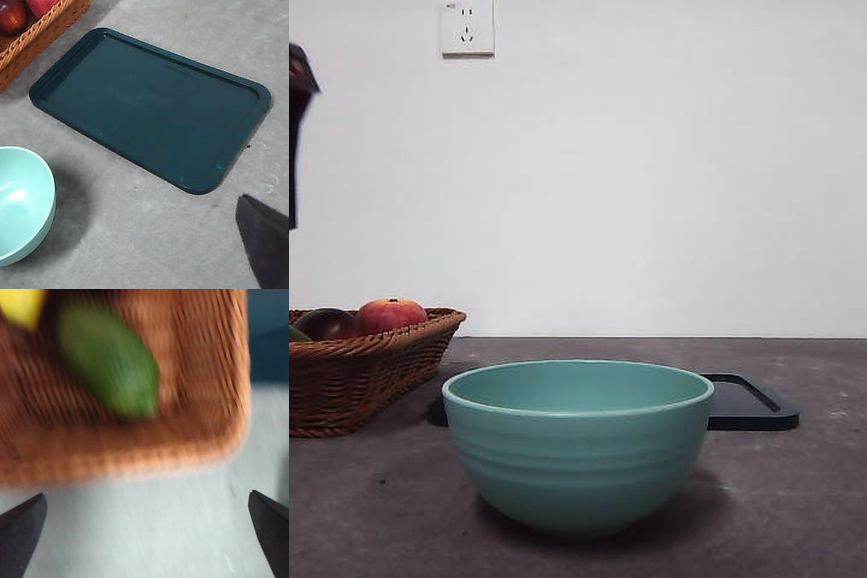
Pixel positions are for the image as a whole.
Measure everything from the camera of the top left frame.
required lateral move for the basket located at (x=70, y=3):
left
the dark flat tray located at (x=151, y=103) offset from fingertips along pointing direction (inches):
13.5
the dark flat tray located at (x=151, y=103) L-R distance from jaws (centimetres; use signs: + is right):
+7.1
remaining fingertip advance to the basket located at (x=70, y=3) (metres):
0.447
